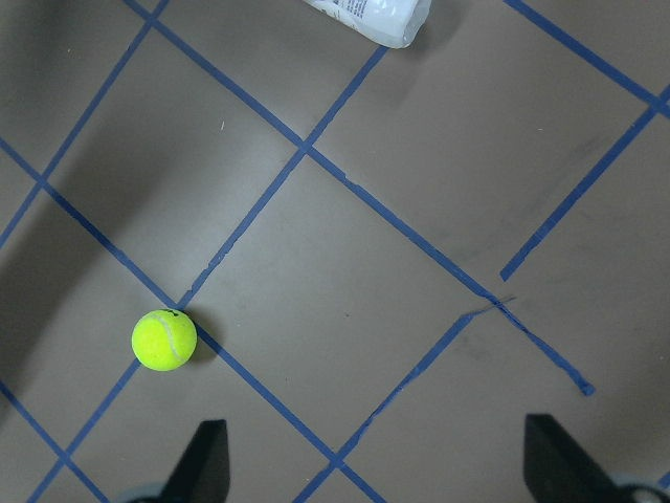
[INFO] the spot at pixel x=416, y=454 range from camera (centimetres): 50.7
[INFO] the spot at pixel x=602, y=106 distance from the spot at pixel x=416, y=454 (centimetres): 39.1
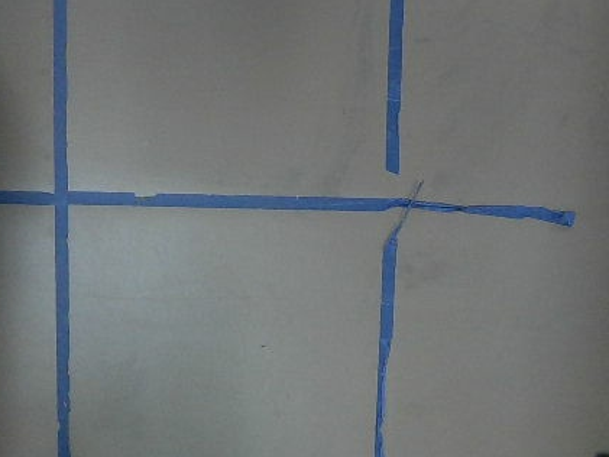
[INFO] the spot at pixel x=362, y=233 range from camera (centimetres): 49.9
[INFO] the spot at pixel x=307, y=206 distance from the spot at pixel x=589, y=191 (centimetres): 20.9
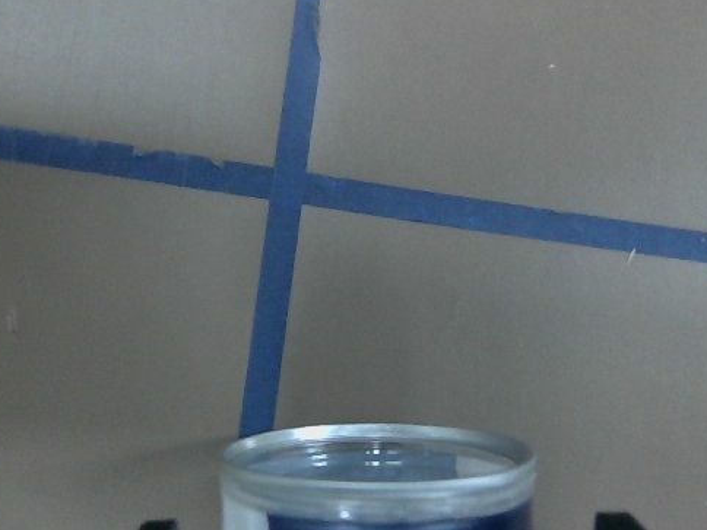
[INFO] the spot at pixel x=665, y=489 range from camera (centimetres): 21.1
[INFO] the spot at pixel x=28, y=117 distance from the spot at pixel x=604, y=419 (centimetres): 19.4
